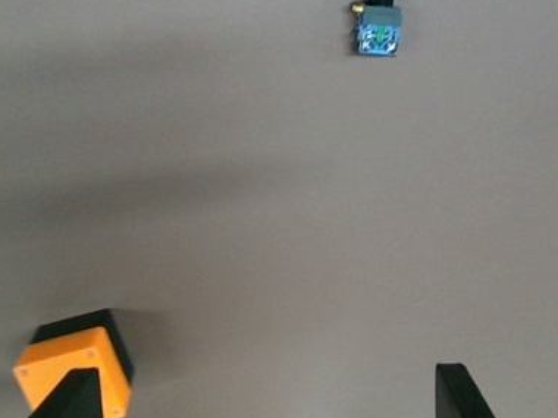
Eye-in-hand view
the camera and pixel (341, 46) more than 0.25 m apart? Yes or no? yes
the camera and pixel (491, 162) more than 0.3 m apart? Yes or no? yes
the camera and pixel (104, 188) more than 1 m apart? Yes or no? no
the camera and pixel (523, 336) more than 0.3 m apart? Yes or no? yes
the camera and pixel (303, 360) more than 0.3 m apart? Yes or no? yes
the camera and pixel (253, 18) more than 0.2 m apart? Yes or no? yes
